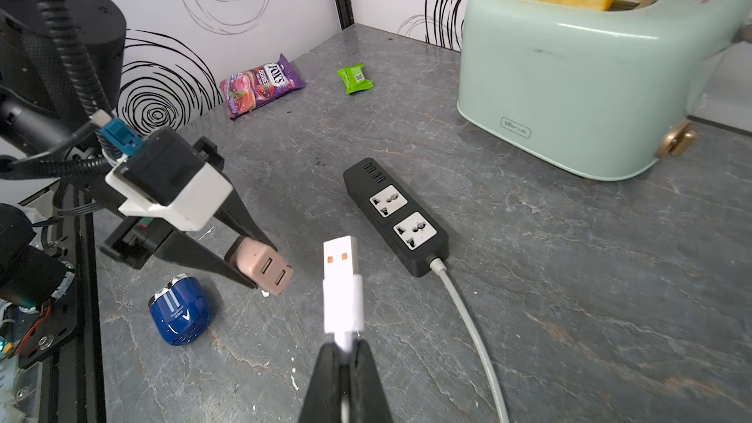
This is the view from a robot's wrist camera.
What width must the gripper clear to close on the white USB plug (cm)? Tell me briefly. Answer: Close to 1.3 cm.
Could you tell me how far apart the white USB plug located at x=342, y=278 and the black power strip located at x=403, y=223 really are (cm)? Tell me briefly. Answer: About 24.1 cm.
Width of the black power strip greater than 7.2 cm? Answer yes or no. Answer: no
